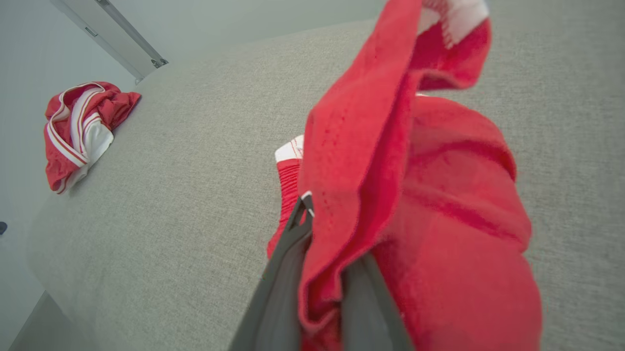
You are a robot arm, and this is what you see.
Q: Is the distance from the camera to pixel [578, 130] greater than the distance to pixel [577, 223]? Return a boolean.
A: True
Q: Is the distance from the camera to pixel [571, 251] greater than the distance to pixel [129, 205]? Return a boolean.
A: False
Q: Is the distance from the camera to pixel [124, 130] greater than the distance to pixel [218, 281]? Return a boolean.
A: True
